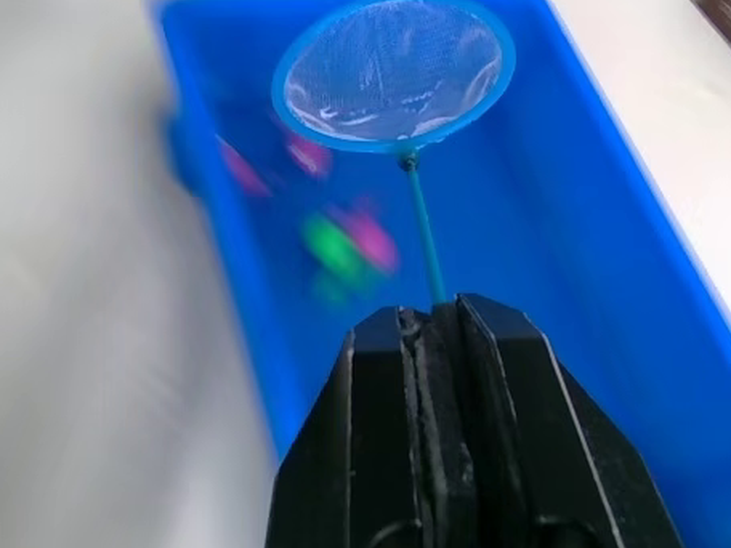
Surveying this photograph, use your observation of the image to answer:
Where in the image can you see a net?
(391,69)

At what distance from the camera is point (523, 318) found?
0.265 feet

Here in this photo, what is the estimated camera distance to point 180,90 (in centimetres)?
24.2

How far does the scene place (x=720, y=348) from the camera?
246mm

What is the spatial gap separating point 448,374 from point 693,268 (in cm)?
22.8

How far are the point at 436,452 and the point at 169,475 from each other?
214 millimetres

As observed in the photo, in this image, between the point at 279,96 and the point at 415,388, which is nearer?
the point at 415,388

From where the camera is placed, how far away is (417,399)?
0.227 ft

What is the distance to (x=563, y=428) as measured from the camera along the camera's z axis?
63 millimetres

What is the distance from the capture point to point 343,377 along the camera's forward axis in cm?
7.1

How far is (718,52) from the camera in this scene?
483 millimetres

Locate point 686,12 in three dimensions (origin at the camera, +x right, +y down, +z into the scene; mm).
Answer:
(264, -215, 496)

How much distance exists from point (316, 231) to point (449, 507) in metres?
0.219

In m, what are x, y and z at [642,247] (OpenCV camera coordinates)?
(0.124, -0.012, 0.275)

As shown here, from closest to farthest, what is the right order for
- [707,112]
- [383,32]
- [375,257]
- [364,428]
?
1. [364,428]
2. [383,32]
3. [375,257]
4. [707,112]

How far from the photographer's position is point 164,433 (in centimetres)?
25.6

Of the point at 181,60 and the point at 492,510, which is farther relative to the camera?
the point at 181,60
